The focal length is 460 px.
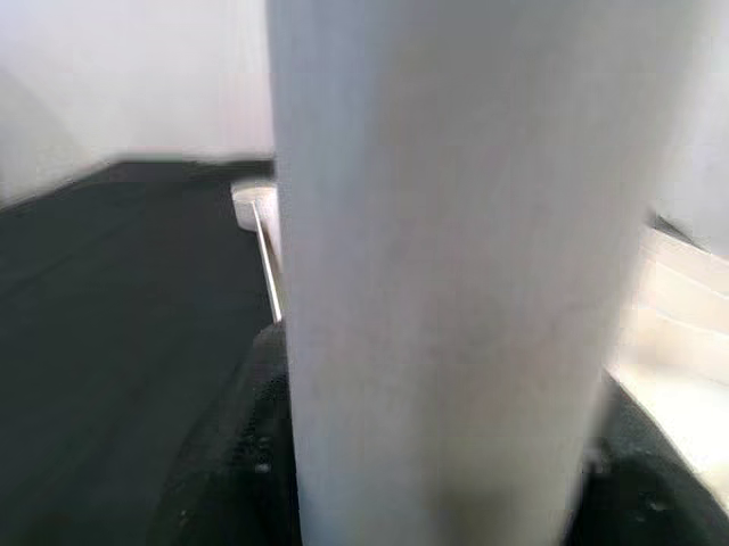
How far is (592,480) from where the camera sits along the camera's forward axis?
61 mm

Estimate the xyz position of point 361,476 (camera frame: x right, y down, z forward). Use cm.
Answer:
(0.0, 2.6, 5.7)

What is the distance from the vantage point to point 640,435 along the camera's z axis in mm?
63

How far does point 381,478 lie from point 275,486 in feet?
0.045

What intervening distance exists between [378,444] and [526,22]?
47 mm

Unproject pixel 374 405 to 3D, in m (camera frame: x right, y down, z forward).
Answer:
(0.001, 0.016, 0.054)

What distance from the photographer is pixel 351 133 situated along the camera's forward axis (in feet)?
0.158

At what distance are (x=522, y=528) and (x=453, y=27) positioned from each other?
0.197 feet

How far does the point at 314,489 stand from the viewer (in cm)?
6.1

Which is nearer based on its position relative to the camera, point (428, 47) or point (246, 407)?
point (428, 47)

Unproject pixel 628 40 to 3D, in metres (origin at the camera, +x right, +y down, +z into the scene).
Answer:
(0.025, -0.021, 0.043)

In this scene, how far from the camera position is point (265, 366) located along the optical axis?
0.226 ft

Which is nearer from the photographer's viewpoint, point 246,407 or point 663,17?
point 663,17

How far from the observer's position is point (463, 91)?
45mm

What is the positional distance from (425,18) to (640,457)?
59 mm

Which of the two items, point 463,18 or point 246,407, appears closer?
point 463,18

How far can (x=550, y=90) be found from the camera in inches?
1.74

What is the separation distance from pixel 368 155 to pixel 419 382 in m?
0.026

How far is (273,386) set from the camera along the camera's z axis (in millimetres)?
66

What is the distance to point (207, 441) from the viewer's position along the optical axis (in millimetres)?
60
